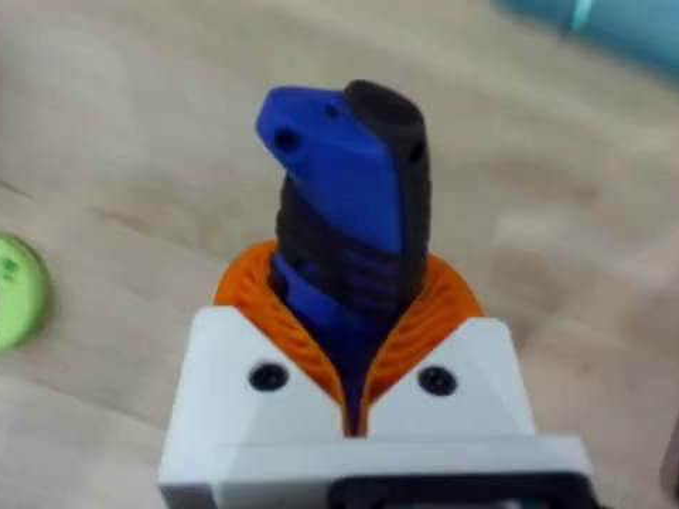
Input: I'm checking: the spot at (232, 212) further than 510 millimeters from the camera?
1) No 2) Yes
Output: 1
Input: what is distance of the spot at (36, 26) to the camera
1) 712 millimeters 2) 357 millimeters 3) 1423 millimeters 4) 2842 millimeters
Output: 2
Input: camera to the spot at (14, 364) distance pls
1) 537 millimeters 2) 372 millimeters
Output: 2
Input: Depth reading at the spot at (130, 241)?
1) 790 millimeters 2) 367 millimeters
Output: 2
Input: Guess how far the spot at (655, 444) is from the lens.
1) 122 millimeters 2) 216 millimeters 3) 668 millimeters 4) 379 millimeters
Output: 4
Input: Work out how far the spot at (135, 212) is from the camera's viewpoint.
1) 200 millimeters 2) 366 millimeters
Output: 2
